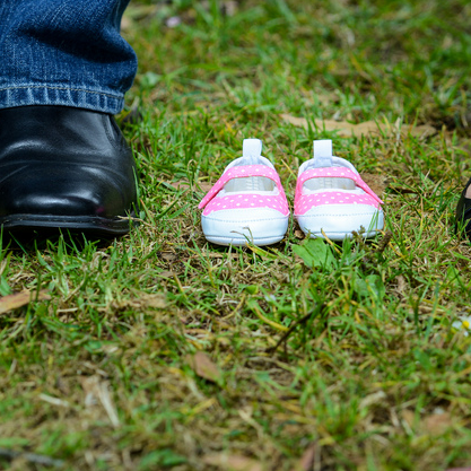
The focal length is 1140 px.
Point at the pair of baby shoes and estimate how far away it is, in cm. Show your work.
Pixel: (268, 201)
Edge pixels: (201, 203), (380, 199)
Size in the image = √((380 - 201)² + (203 - 199)²) = 179 px
Physical size ≈ 12.1 cm
Distance from the camera = focal length × physical size / size in the image = 1140 × 12.1 / 179 = 77.1 cm
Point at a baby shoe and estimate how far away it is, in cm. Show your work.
Pixel: (246, 202)
Edge pixels: (233, 246), (260, 142)
Size in the image = √((260 - 233)² + (246 - 142)²) = 107 px
Physical size ≈ 7.3 cm
Distance from the camera = focal length × physical size / size in the image = 1140 × 7.3 / 107 = 77.8 cm
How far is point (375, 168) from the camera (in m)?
0.882
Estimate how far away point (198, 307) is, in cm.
72.2
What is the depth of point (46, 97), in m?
0.791
